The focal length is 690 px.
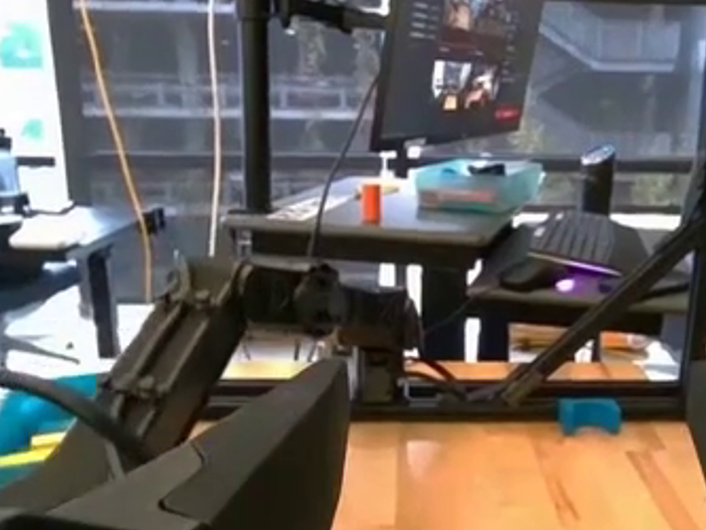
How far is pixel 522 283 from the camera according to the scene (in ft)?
3.396

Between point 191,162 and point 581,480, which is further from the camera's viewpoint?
point 191,162

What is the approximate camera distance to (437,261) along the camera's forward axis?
1.079 metres

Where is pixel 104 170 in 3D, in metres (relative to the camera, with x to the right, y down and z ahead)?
(-1.203, -0.463, 3.560)

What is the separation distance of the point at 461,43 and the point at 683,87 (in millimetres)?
2773

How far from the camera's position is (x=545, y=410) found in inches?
29.45

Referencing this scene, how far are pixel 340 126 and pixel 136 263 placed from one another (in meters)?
1.086

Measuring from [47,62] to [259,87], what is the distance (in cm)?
267.6

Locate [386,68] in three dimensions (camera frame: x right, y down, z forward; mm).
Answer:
(53, -290, 1020)

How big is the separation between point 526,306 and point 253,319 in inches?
25.90

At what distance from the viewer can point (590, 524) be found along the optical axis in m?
0.559

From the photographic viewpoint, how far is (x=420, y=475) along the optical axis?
650 mm

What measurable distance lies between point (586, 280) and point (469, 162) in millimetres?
369

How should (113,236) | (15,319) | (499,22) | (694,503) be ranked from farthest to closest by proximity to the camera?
(15,319), (113,236), (499,22), (694,503)

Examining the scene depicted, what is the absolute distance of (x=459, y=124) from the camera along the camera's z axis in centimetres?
127.2

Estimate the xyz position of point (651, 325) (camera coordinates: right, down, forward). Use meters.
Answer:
(0.443, 0.089, 0.968)

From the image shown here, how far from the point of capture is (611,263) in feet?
3.622

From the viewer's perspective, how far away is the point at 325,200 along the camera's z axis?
4.252 ft

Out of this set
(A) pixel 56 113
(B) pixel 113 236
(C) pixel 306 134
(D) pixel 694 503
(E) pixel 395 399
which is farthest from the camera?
(A) pixel 56 113

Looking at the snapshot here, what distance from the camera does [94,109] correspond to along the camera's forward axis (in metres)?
3.499

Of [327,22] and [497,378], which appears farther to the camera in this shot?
[327,22]

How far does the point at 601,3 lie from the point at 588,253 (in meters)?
2.708

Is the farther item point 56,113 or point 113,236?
point 56,113
